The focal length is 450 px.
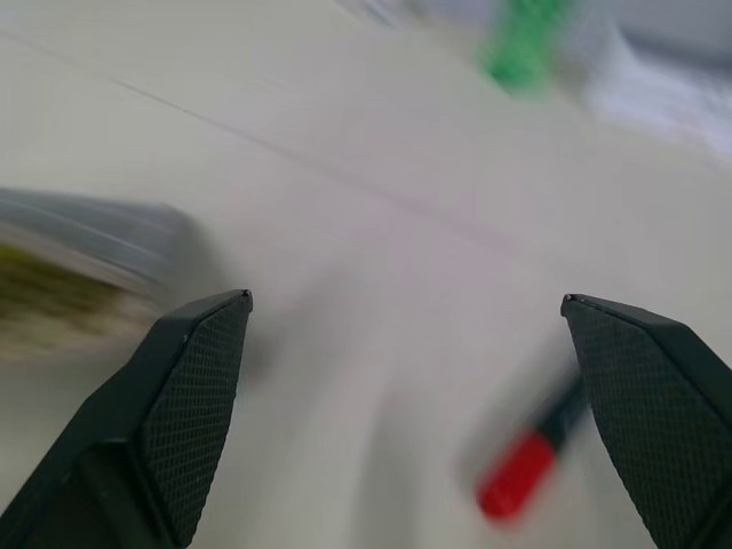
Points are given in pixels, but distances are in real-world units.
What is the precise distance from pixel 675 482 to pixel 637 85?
43.3 centimetres

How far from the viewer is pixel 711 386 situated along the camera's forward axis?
0.06 metres

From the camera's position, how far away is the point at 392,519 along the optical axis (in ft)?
0.50

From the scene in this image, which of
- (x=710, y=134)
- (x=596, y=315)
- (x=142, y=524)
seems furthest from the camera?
(x=710, y=134)

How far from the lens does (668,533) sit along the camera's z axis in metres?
0.07

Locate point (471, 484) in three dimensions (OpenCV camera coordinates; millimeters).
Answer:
(41, 77, 164)

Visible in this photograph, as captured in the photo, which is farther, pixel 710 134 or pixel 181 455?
pixel 710 134

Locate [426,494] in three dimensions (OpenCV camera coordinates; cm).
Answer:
(2.3, 7.9, 15.9)

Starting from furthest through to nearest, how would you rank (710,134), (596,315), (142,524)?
(710,134), (596,315), (142,524)

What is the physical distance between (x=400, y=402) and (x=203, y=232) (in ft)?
0.42

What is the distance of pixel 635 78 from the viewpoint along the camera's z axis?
39.3 cm

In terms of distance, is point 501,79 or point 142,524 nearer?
point 142,524

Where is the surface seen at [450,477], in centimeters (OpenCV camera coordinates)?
(3.3, 7.5, 16.4)

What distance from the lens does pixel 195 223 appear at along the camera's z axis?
9.09 inches

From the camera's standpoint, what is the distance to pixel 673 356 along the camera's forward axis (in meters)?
0.07

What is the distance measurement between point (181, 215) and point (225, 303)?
16.2 cm

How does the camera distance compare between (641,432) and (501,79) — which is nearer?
(641,432)

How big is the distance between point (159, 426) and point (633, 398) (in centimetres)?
7.4

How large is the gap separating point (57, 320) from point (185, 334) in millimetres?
136

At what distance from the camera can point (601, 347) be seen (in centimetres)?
8.7

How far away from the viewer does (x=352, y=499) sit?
0.504 ft

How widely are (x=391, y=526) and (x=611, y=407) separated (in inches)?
3.84

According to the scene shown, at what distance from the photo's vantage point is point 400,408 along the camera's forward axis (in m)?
0.18
